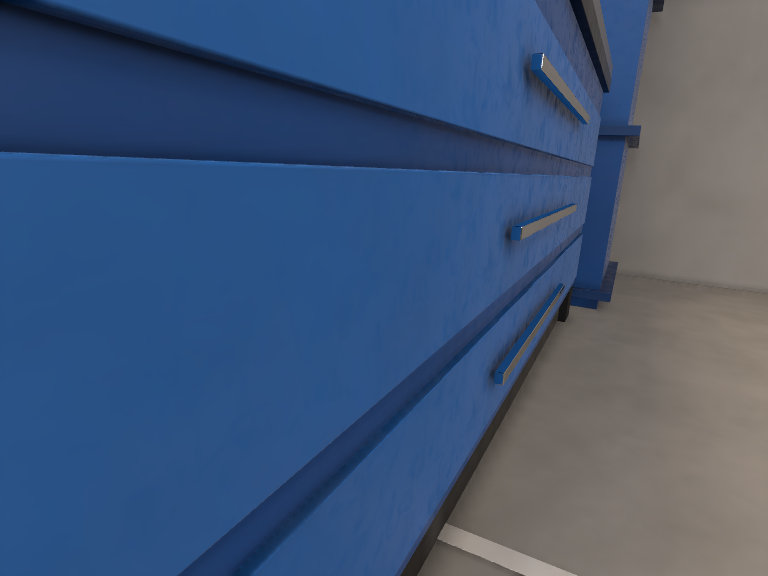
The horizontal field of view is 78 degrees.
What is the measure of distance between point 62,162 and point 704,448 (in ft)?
4.260

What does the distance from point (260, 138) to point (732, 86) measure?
3.141 metres

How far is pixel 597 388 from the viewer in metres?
1.339

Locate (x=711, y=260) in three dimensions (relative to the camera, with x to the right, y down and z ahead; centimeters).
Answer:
(188.1, -15.8, 270.4)

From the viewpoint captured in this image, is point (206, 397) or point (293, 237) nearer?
point (206, 397)

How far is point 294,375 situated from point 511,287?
62.5 centimetres

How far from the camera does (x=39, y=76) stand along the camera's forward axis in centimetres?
14.0

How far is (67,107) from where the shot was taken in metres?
0.148

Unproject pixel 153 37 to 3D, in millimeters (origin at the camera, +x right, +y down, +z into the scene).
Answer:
(-79, -86, 161)

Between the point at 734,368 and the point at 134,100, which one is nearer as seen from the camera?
the point at 134,100

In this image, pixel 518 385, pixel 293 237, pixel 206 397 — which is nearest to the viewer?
pixel 206 397

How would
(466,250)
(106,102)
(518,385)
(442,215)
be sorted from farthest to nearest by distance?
(518,385), (466,250), (442,215), (106,102)

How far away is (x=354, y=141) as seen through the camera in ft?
0.983

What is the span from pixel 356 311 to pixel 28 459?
0.198 metres

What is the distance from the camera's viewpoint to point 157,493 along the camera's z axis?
0.192 meters

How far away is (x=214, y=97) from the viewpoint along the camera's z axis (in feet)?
0.649

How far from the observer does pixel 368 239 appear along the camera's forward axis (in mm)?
316

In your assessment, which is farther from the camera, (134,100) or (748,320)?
(748,320)

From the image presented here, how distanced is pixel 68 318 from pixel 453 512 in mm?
809

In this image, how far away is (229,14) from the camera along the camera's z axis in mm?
186

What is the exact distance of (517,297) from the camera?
0.866m

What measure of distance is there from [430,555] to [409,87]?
687 mm

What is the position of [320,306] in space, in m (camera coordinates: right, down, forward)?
(-0.037, 0.011, 0.277)
